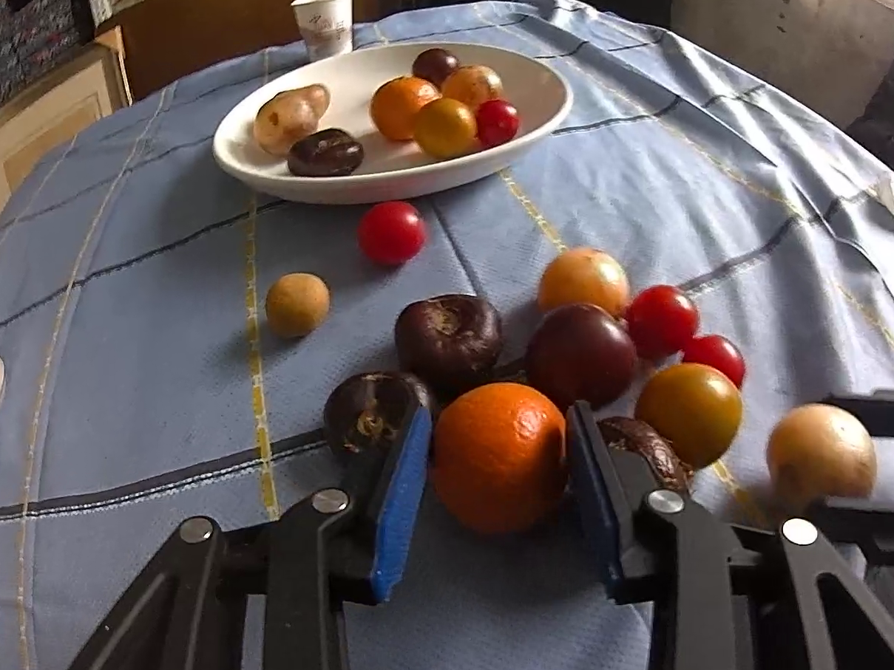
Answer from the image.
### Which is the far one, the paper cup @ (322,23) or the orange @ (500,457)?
the paper cup

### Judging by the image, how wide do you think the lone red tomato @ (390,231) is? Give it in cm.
3.2 centimeters

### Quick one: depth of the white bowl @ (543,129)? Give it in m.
0.243 meters

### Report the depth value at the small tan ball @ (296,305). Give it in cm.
17.8 centimeters

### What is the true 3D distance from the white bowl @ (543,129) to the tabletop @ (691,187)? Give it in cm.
10.9 centimeters

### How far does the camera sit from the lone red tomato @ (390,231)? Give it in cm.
20.4 centimeters

